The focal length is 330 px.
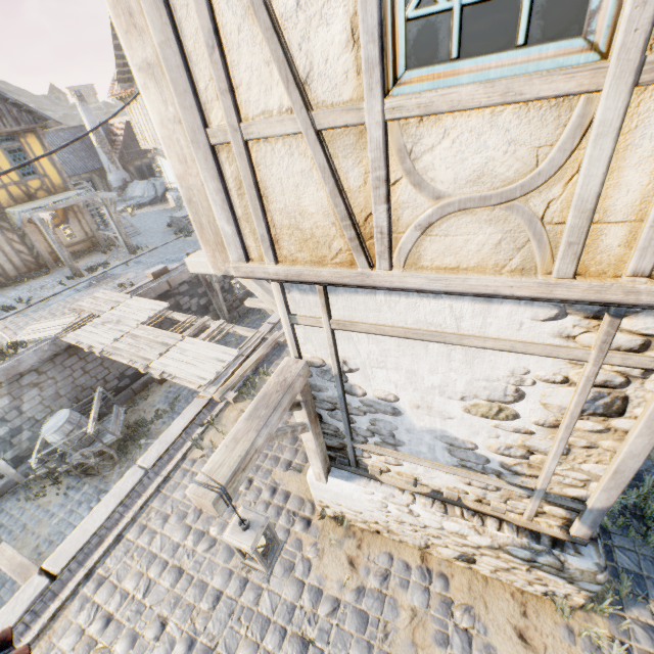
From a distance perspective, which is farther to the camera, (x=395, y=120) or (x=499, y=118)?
(x=395, y=120)

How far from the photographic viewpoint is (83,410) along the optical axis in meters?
10.5

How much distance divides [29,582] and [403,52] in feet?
24.6

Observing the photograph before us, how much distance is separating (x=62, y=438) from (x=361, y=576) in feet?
31.7

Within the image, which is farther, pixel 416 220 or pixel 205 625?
pixel 205 625

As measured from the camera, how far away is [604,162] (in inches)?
56.9

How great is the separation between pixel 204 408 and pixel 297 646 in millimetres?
4436

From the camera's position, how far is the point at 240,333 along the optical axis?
30.2 feet

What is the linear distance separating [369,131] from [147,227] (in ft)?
75.6

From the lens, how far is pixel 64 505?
9.46 m

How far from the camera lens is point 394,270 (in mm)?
2168

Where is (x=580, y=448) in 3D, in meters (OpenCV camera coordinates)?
(2.10, 1.00, 2.71)

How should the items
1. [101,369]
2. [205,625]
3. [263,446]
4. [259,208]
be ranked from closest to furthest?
[259,208]
[263,446]
[205,625]
[101,369]

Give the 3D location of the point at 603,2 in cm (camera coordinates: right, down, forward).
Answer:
(103, -121, 122)

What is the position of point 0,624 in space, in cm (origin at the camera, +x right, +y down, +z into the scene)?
(-433, 395, 434)

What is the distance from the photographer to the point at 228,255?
2.73 metres

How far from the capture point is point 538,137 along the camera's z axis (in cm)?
151

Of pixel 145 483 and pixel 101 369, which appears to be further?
pixel 101 369

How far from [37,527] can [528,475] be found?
12.3 metres

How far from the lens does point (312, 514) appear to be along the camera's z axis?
5.00m

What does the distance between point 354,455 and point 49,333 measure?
1147 centimetres

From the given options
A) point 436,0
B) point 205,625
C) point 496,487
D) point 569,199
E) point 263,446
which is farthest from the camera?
point 205,625

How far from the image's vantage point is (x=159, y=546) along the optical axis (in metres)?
4.97
